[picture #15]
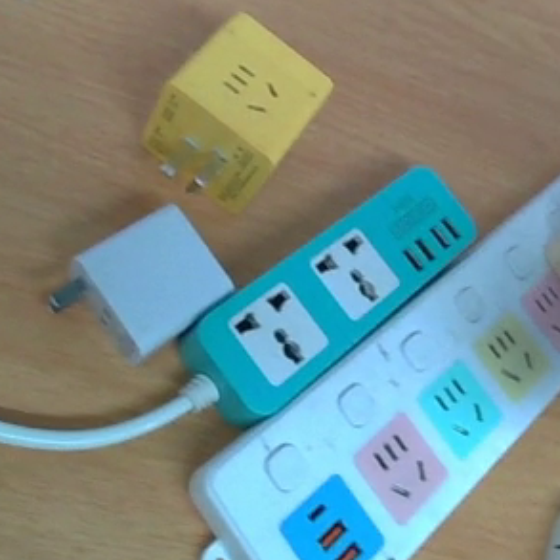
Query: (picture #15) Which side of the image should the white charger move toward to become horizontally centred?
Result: right
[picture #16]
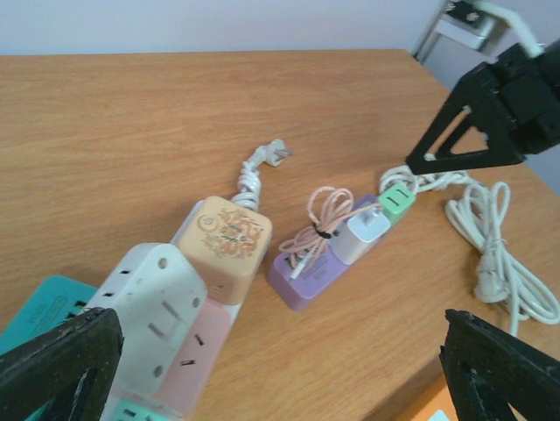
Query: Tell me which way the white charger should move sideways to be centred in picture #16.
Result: left
